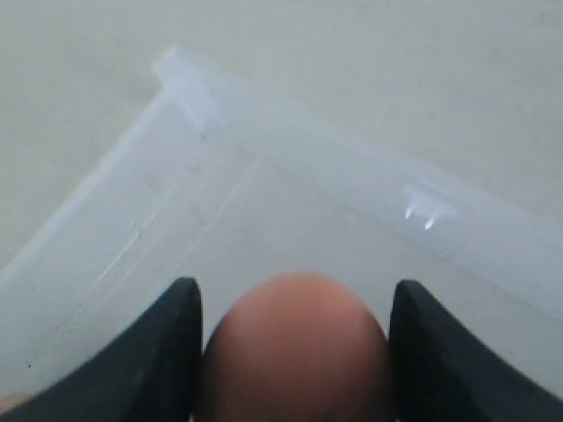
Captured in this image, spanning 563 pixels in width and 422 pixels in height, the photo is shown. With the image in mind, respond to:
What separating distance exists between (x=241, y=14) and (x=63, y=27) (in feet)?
0.549

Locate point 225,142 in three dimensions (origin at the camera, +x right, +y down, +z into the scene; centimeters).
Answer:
(-3.9, -4.8, 36.9)

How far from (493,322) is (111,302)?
22.0 centimetres

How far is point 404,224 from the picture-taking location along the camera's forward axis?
31.2cm

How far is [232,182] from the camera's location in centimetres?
35.3

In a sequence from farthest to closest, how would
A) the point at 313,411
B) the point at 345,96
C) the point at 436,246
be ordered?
1. the point at 345,96
2. the point at 436,246
3. the point at 313,411

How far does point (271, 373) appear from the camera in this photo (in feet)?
0.326

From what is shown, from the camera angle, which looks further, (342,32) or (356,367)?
(342,32)

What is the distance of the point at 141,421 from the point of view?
8.1 cm

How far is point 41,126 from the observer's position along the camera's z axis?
420 millimetres

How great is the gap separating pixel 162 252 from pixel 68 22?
0.872 ft

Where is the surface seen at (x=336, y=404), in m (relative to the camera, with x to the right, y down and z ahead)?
(0.010, 0.035, 0.098)

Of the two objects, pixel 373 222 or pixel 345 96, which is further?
pixel 345 96

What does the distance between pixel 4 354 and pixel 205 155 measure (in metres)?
0.168

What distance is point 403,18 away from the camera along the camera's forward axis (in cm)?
38.5

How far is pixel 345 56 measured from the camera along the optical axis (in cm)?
38.1

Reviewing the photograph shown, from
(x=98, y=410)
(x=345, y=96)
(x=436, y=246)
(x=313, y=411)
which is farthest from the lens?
(x=345, y=96)

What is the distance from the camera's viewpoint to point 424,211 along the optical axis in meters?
0.313

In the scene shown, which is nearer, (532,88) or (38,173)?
(532,88)

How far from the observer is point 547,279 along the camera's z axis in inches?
10.97

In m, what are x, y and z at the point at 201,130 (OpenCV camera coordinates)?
(-0.054, -0.055, 0.359)

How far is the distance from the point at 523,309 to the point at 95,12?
1.382ft

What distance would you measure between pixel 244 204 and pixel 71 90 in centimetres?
19.4
